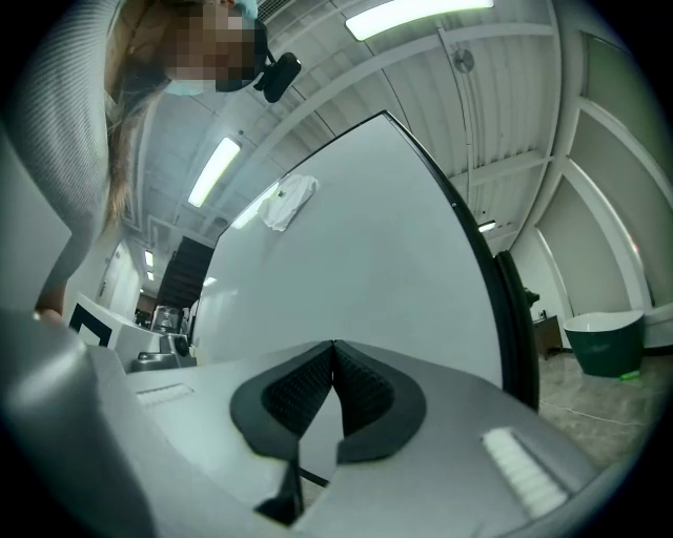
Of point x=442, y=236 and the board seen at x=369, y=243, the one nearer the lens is point x=442, y=236.
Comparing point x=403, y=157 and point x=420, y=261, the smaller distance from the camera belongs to point x=420, y=261.
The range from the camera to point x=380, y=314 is 18.6 centimeters.
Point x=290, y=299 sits 28.7 centimeters from the camera.
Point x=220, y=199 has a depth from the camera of 166.2 centimeters.
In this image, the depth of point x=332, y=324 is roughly 21.9 centimeters.
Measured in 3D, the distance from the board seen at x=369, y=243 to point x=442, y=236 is 10.1 centimeters.
